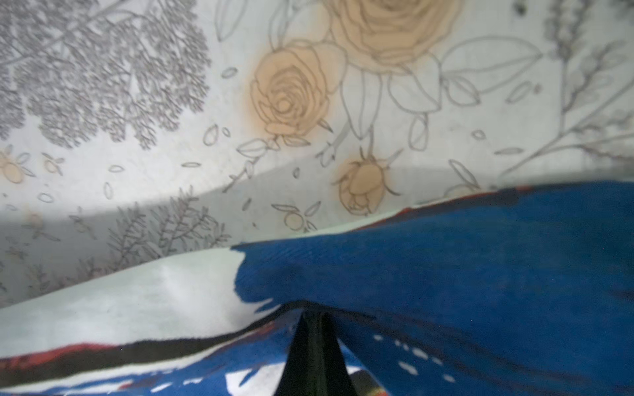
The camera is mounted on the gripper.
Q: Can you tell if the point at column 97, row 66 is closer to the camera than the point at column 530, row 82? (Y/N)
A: N
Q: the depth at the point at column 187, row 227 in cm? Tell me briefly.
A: About 10.0 cm.
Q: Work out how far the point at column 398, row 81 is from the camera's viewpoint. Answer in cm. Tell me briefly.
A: Looks like 7.0 cm.
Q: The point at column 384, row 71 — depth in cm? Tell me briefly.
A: 7.0 cm from the camera.
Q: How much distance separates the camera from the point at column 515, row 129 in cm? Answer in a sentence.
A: It's 6.9 cm away.
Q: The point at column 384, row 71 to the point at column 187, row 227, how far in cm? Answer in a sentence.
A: The distance is about 9.8 cm.
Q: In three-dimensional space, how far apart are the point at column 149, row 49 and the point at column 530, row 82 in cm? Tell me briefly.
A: Estimated: 12.4 cm.
